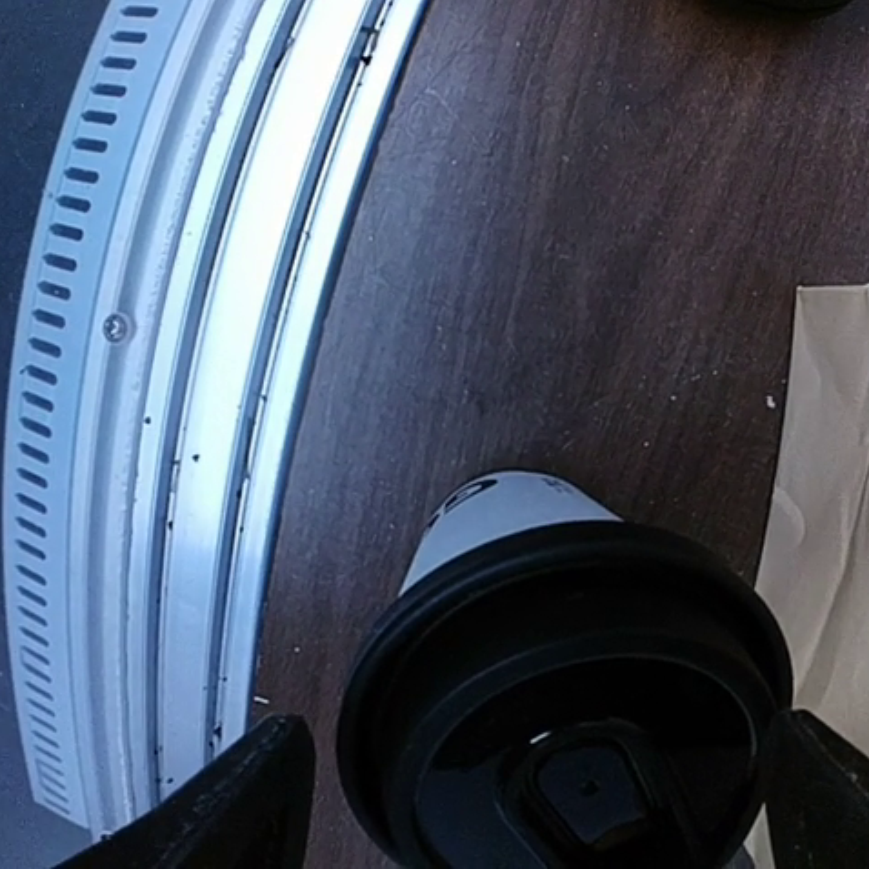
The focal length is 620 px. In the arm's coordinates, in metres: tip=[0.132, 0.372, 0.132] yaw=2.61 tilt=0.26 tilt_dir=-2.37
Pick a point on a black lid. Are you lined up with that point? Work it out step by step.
Black lid: at (564, 679)
Where the gripper would land: (537, 758)
Offset right in the image ≈ 0.004 m
Offset up in the image ≈ 0.016 m
Image right, in the arm's axes = (cos(yaw), sin(yaw)) = (cos(2.61), sin(2.61)) = (-0.862, 0.507)
Image up, in the arm's axes = (-sin(yaw), cos(yaw)) = (-0.507, -0.862)
Move = offset right × image right + offset up × image up = 0.004 × (-0.862, 0.507) + 0.016 × (-0.507, -0.862) = (-0.012, -0.012) m
New position = tip + move = (0.132, 0.372) + (-0.012, -0.012) = (0.120, 0.360) m
Length of the move = √((-0.012)² + (-0.012)²) = 0.017 m
Lined up (within 0.02 m)? 0.017 < 0.02, so yes
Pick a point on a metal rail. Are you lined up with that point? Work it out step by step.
Metal rail: at (175, 360)
Where the gripper would land: (537, 758)
Offset right in the image ≈ -0.116 m
Offset up in the image ≈ 0.064 m
Image right, in the arm's axes = (cos(yaw), sin(yaw)) = (cos(2.61), sin(2.61)) = (-0.862, 0.507)
Image up, in the arm's axes = (-sin(yaw), cos(yaw)) = (-0.507, -0.862)
Move = offset right × image right + offset up × image up = -0.116 × (-0.862, 0.507) + 0.064 × (-0.507, -0.862) = (0.068, -0.114) m
New position = tip + move = (0.132, 0.372) + (0.068, -0.114) = (0.200, 0.258) m
Length of the move = √(0.068² + (-0.114)²) = 0.133 m
Lined up (within 0.02 m)? 0.133 ≥ 0.02, so no
